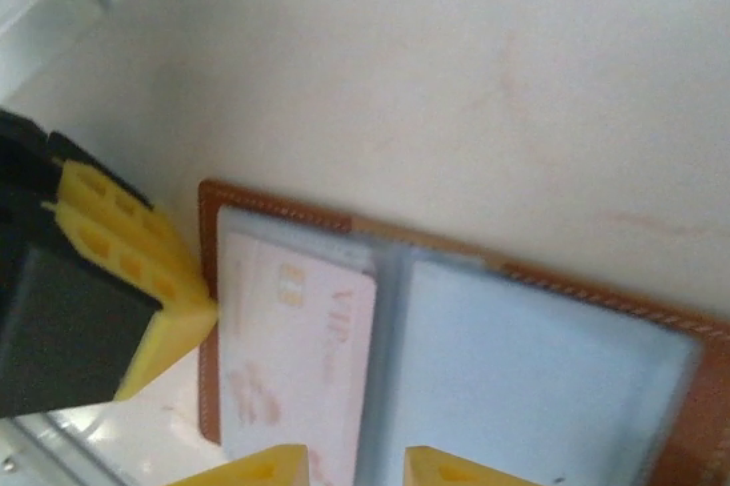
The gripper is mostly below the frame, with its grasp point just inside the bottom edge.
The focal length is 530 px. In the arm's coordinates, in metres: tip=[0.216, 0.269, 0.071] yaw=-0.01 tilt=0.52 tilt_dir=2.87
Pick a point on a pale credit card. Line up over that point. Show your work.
Pale credit card: at (292, 362)
Spot straight below the gripper: (454, 353)
Offset right in the image ≈ -0.048 m
Offset up in the image ≈ -0.012 m
Image right, in the arm's axes = (cos(yaw), sin(yaw)) = (cos(-0.01), sin(-0.01)) = (1.000, -0.010)
Image up, in the arm's axes = (-sin(yaw), cos(yaw)) = (0.010, 1.000)
Move = offset right × image right + offset up × image up = -0.048 × (1.000, -0.010) + (-0.012) × (0.010, 1.000) = (-0.048, -0.012) m
New position = tip + move = (0.216, 0.269) + (-0.048, -0.012) = (0.168, 0.257) m
Length of the move = √((-0.048)² + (-0.012)²) = 0.049 m
Already lined up (within 0.02 m)? 0.049 ≥ 0.02, so no
